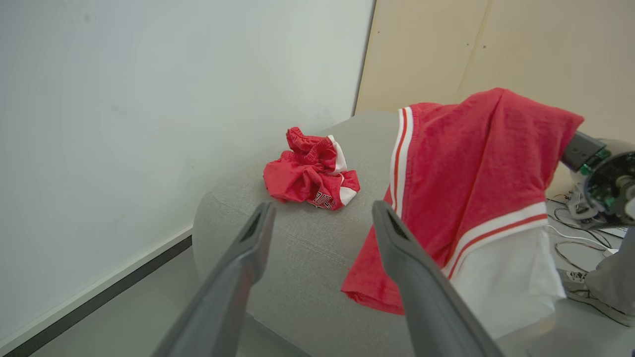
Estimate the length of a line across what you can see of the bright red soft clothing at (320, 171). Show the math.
True span ≈ 15.4 cm
Endpoints: (275, 161), (358, 180)
Span in the image = sqrt((358 - 275)^2 + (180 - 161)^2) = 85 px
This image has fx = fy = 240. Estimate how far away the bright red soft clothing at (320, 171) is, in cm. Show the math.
Depth = focal length * true span / span in the image = 240 * 15.4 / 85 = 43.5 cm
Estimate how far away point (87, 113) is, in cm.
42.5
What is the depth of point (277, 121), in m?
0.94
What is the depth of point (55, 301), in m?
0.47
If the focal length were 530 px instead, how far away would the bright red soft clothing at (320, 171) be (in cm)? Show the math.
Depth = focal length * true span / span in the image = 530 * 15.4 / 85 = 96.0 cm
